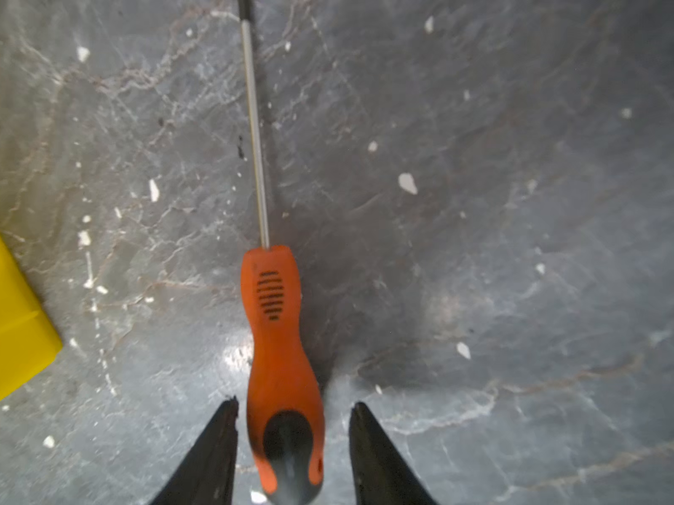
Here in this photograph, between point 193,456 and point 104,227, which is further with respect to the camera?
point 104,227

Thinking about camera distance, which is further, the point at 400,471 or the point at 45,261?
the point at 45,261

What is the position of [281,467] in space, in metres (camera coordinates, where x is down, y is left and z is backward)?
(0.063, 0.018, -0.087)

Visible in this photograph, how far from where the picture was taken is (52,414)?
4.75 inches

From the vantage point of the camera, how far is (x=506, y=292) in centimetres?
9.8

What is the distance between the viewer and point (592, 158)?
0.287ft

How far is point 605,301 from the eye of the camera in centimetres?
9.8

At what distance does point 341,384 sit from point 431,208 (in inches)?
2.67

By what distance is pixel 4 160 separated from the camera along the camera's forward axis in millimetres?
88

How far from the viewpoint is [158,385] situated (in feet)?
0.370

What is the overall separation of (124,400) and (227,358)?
58 mm

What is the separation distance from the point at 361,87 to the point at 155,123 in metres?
0.066

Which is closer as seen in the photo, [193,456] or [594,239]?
[193,456]

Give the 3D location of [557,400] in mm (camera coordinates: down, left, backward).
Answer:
(47, -73, -108)

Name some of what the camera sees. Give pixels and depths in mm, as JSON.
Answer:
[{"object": "screwdriver", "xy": [279, 345], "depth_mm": 87}]

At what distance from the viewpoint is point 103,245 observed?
0.317ft

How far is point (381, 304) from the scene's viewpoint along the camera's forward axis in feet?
0.329

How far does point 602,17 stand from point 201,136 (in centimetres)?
10.9
